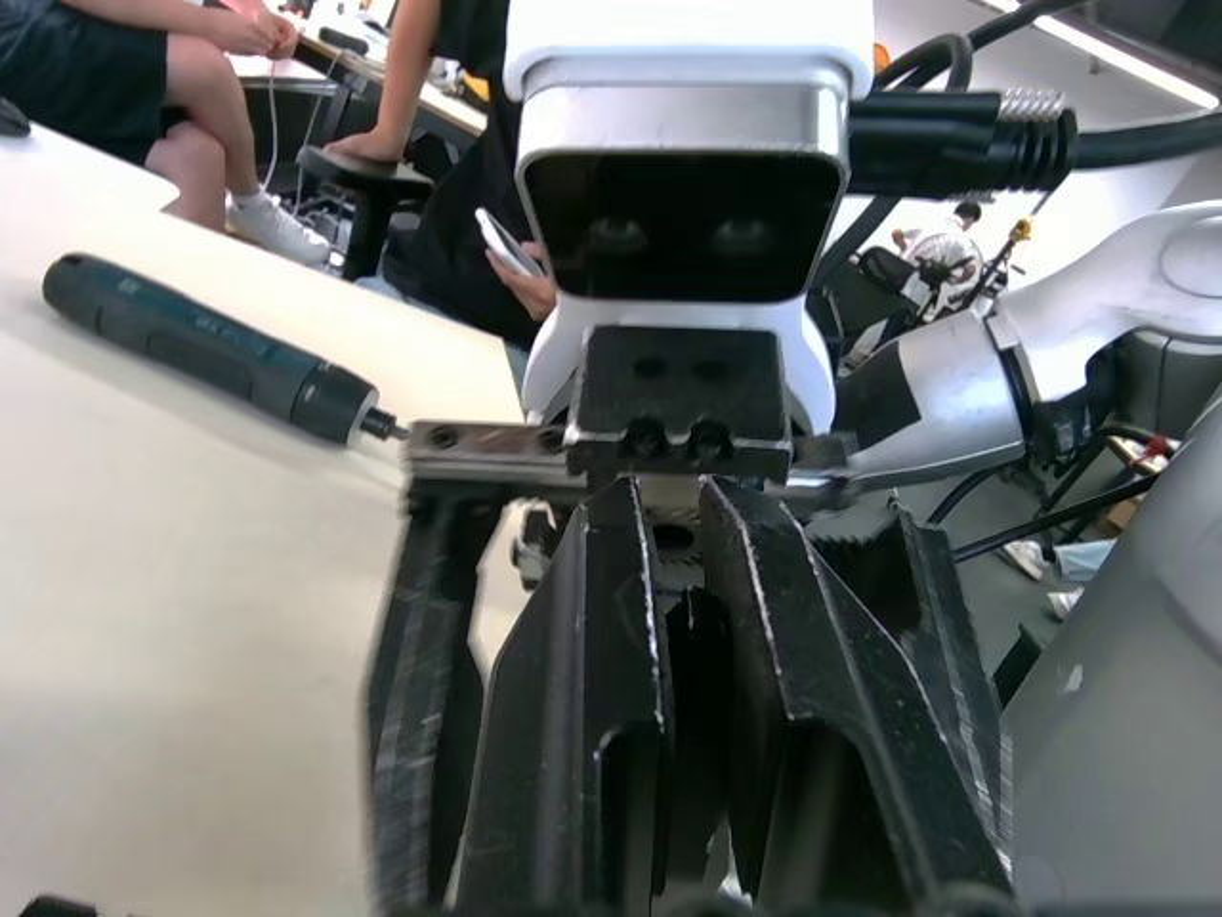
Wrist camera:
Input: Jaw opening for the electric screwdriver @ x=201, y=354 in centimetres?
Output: 3.6 cm.
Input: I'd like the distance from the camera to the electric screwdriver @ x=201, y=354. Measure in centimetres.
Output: 39.1 cm.
